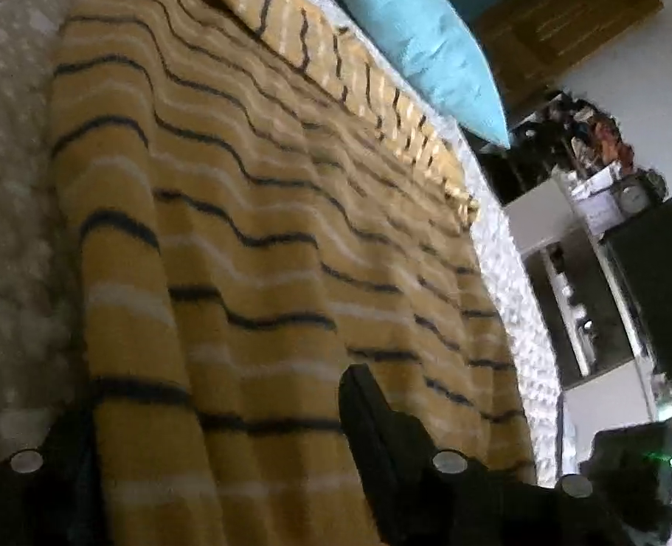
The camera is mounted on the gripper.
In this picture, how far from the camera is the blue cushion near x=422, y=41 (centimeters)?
approx. 62.4 centimeters
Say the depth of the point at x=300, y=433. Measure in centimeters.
approx. 13.6 centimeters
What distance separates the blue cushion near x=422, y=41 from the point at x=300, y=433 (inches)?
approx. 25.5 inches
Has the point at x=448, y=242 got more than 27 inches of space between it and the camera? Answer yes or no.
no
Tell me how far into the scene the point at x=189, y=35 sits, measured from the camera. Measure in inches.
approx. 8.8 inches
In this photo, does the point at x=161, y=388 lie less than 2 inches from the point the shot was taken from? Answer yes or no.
no
